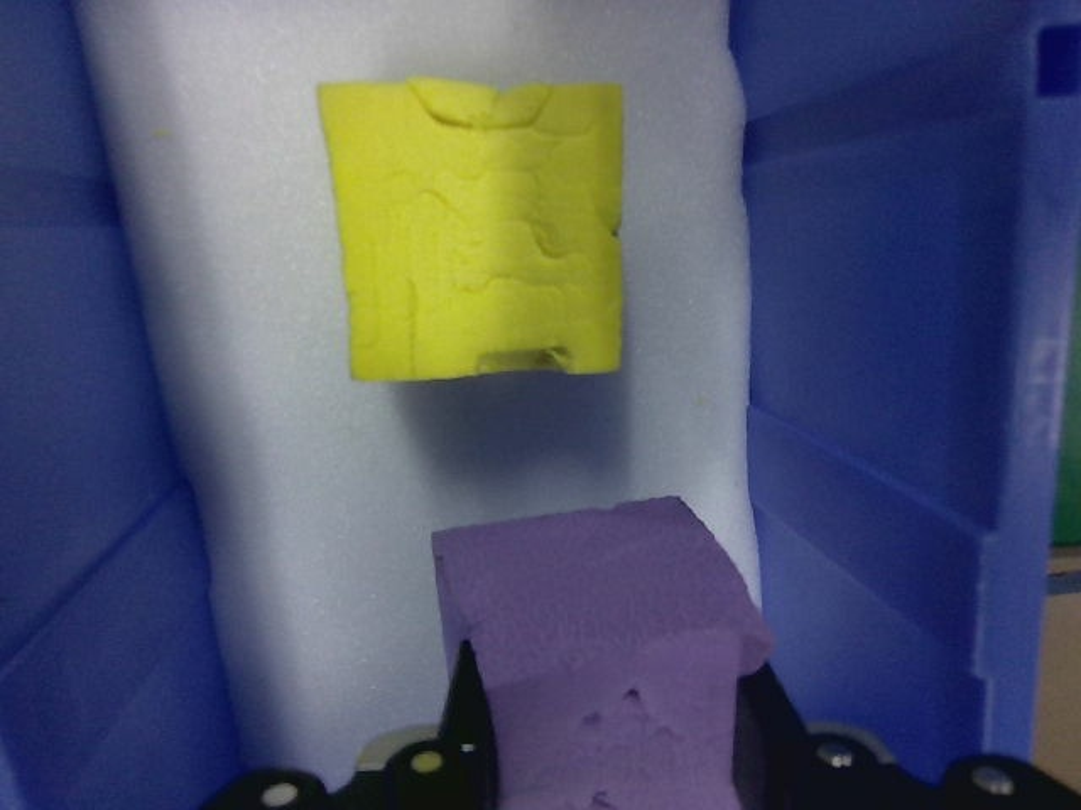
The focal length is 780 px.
> Say the depth of the yellow block @ (482, 228). Answer in cm.
Looks like 16.1 cm.
> teleop here, will the yellow block @ (482, 228) fit between the pads at 10 cm open?
yep
